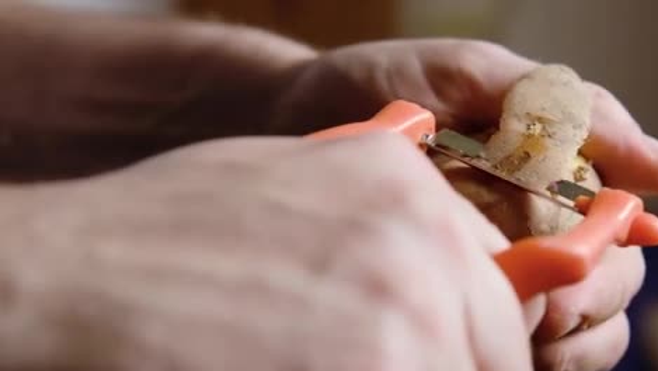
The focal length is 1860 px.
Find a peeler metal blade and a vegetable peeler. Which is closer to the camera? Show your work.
Peeler metal blade: pixel (481, 163), depth ≈ 52.3 cm
Vegetable peeler: pixel (531, 252), depth ≈ 44.8 cm
Comparison: 44.8 < 52.3
Closer: vegetable peeler
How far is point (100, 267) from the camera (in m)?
0.409
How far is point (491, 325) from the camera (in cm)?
42.5
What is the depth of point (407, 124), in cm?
50.9
